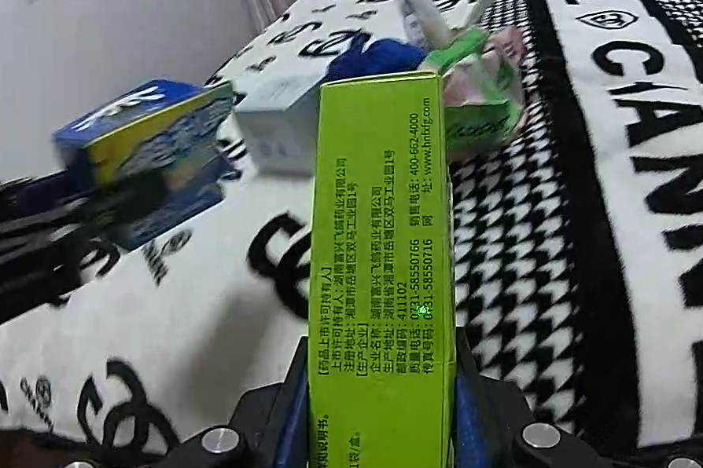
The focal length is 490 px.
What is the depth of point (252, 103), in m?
0.359
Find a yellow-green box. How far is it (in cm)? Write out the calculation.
Location: (380, 290)
Opposite edges: (309, 360), (454, 360)
Span in the image = 454 - 309 = 145 px
Real span ~ 3.1 cm
Depth = focal length * real span / span in the image = 490 * 3.1 / 145 = 10.5 cm
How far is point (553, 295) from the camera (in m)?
0.229
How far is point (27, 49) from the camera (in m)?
1.217
